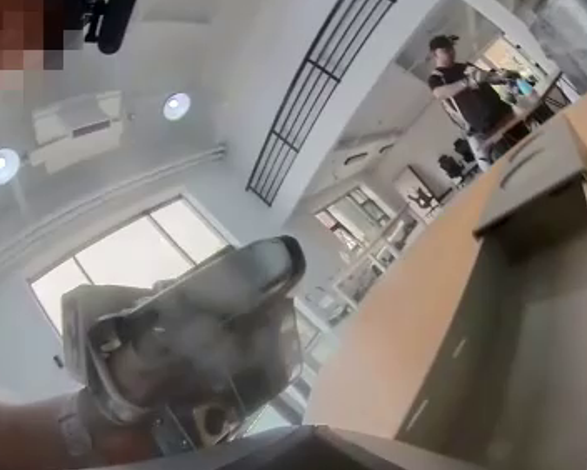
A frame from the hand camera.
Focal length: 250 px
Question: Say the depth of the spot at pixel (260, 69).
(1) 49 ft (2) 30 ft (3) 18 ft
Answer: 3

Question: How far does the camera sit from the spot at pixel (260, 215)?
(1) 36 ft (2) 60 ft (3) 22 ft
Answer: 3

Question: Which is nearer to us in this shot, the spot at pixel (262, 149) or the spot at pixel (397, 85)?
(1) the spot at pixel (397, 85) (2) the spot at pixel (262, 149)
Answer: 1

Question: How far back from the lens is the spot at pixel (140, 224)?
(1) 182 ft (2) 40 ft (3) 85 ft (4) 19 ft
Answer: 4

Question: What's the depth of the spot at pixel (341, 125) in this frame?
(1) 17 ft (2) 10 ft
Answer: 1

